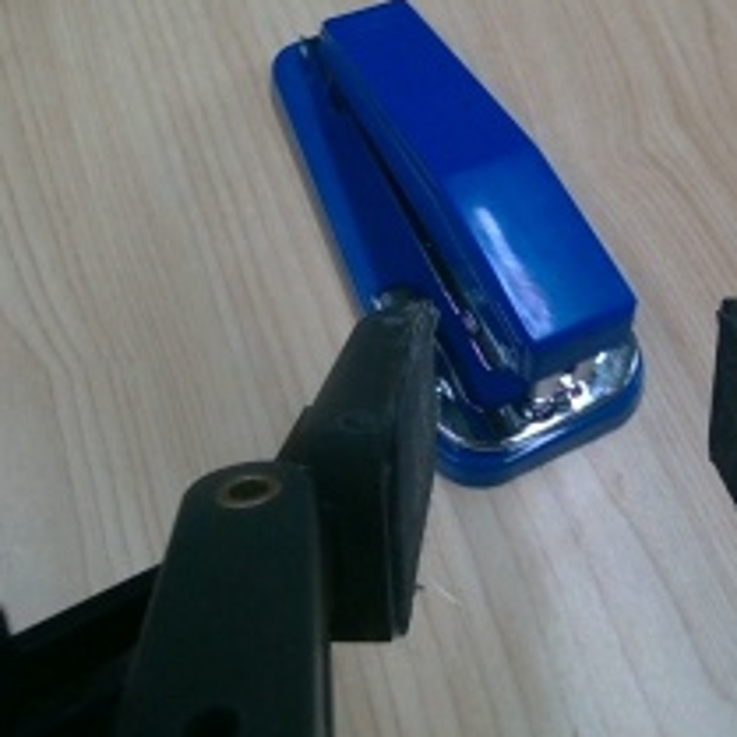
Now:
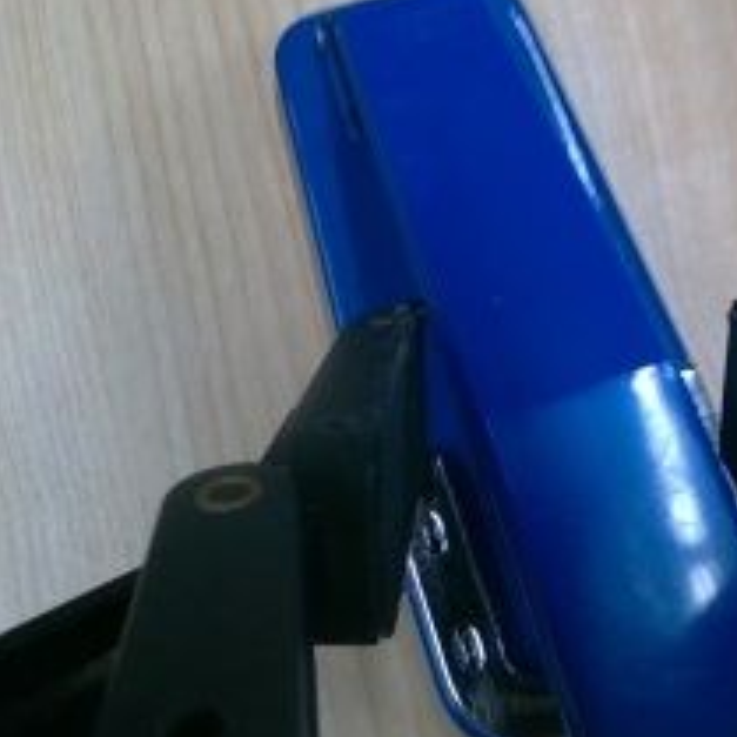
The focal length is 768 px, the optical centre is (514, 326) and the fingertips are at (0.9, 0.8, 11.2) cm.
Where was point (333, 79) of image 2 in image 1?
[314, 74]
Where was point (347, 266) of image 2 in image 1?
[347, 219]
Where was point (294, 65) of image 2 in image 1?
[286, 75]
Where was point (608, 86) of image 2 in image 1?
[494, 79]
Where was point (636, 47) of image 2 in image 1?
[510, 55]
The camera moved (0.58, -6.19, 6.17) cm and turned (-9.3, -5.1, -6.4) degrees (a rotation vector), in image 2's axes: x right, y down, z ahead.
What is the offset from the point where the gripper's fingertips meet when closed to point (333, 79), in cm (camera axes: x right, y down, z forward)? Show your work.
In image 1: (314, 74)
Lens distortion: small
Corrected for the turn = (314, 74) rotated by (9.3, 5.1, 6.4) degrees = (412, -86)
Disparity in y = -86 - 79 = -165 px
Pixels from centre = -86 - 326 = -412 px
Depth = (focal length * move down - pixels from centre * move ahead) / disparity = (768 * (-6.19) - (-412) * 6.17) / (-165) = (-4753.92 - (-2542.04)) / (-165) = -2211.88 / (-165) = 13.4 cm
Right of the camera = (x - centre x) * depth / focal length = (333 - 514) * 13.4 / 768 = -3.2 cm
Down from the camera = (y - centre y) * depth / focal length = (79 - 326) * 13.4 / 768 = -4.3 cm
Offset = (right, down, depth) - fingertips = (-3.2, -4.3, 13.4) - (0.9, 0.8, 11.2) = (-4.1, -5.1, 2.2) cm
If I closed now, would that point be between the fingertips? no
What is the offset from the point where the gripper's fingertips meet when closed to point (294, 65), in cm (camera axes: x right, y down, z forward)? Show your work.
In image 1: (286, 75)
Lens distortion: small
Corrected for the turn = (286, 75) rotated by (9.3, 5.1, 6.4) degrees = (383, -87)
Disparity in y = -87 - 65 = -152 px
Pixels from centre = -87 - 326 = -413 px
Depth = (focal length * move down - pixels from centre * move ahead) / disparity = (768 * (-6.19) - (-413) * 6.17) / (-152) = (-4753.92 - (-2548.21)) / (-152) = -2205.71 / (-152) = 14.5 cm
Right of the camera = (x - centre x) * depth / focal length = (294 - 514) * 14.5 / 768 = -4.2 cm
Down from the camera = (y - centre y) * depth / focal length = (65 - 326) * 14.5 / 768 = -4.9 cm
Offset = (right, down, depth) - fingertips = (-4.2, -4.9, 14.5) - (0.9, 0.8, 11.2) = (-5.1, -5.7, 3.3) cm
If I closed now, would that point be between the fingertips? no
